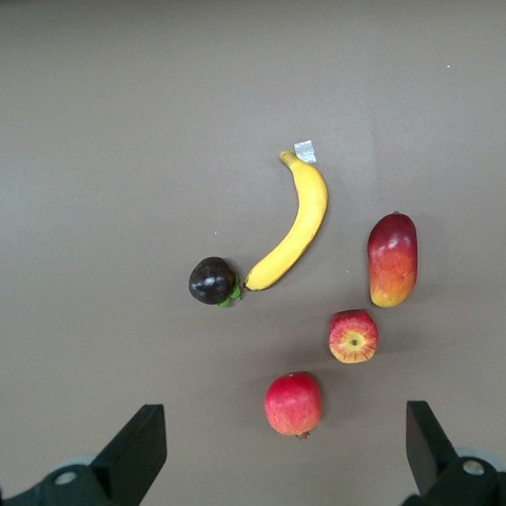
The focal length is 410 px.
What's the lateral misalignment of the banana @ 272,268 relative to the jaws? Left by 44 mm.
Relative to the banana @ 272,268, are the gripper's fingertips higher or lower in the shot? Lower.
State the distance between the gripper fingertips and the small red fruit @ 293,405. 379 mm.
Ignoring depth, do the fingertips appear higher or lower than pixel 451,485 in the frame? Higher.
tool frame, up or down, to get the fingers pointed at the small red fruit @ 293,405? Down.
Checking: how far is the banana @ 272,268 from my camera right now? 529 mm.
